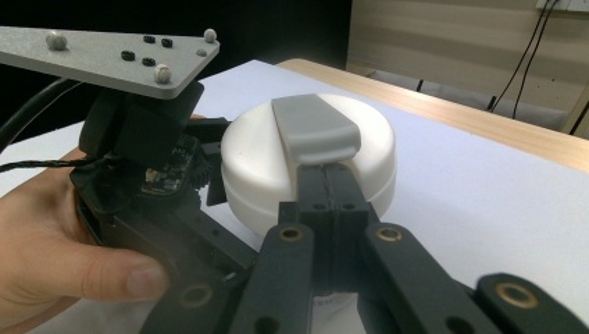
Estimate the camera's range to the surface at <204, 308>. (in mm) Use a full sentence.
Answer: The surface at <204, 308> lies at roughly 52 mm from the camera.
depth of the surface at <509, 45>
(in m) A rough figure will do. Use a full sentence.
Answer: The estimated depth of the surface at <509, 45> from the camera is 1.13 m.
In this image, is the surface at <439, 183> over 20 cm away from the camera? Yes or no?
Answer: Yes.
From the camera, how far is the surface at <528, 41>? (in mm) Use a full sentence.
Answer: Along the camera's viewing axis, the surface at <528, 41> is 1089 mm out.
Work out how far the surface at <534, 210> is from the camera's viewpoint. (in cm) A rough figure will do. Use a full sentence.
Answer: In camera coordinates, the surface at <534, 210> has a depth of 23 cm.
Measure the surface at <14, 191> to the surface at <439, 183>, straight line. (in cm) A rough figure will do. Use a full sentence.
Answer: The Euclidean distance from the surface at <14, 191> to the surface at <439, 183> measures 29 cm.
